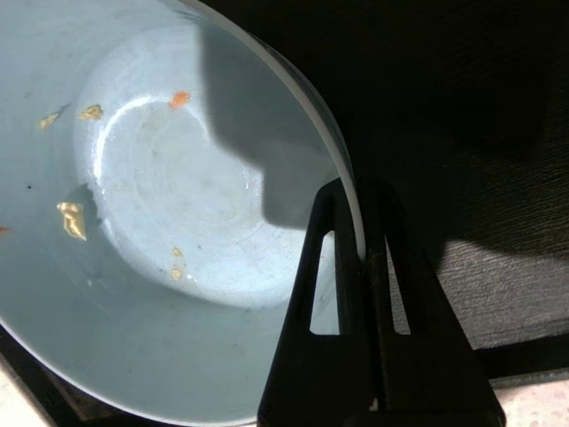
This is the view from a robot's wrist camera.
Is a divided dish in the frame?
No
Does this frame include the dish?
Yes
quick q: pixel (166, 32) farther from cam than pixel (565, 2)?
Yes
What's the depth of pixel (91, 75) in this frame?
6.1 inches
